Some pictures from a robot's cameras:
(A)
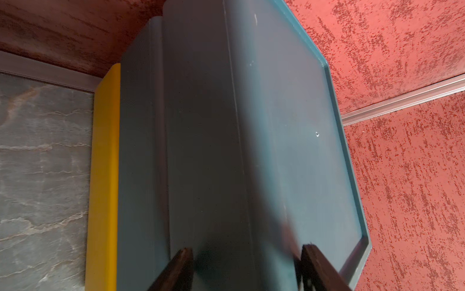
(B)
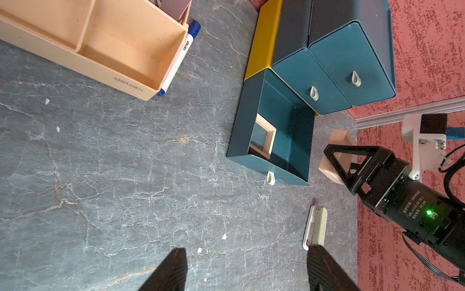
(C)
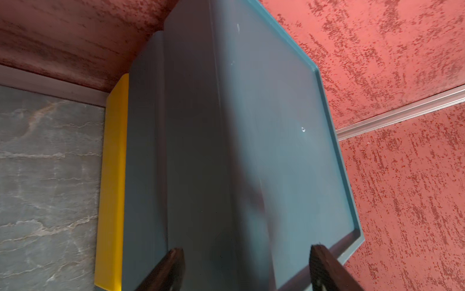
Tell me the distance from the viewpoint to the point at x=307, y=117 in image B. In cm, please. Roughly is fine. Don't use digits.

forty-eight centimetres

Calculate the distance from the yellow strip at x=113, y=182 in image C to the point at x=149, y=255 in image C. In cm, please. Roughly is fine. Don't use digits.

ten centimetres

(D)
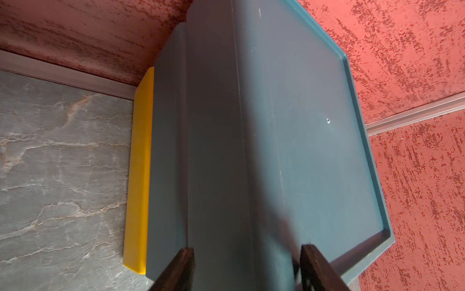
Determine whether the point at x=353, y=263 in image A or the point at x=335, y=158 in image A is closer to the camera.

the point at x=353, y=263 in image A

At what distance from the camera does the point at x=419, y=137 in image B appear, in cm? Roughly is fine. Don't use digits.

twenty-four centimetres

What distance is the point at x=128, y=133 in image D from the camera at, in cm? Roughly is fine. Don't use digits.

twenty-eight centimetres

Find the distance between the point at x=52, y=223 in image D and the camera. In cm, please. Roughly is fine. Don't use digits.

twenty-one centimetres

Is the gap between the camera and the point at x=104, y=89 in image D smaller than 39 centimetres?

yes

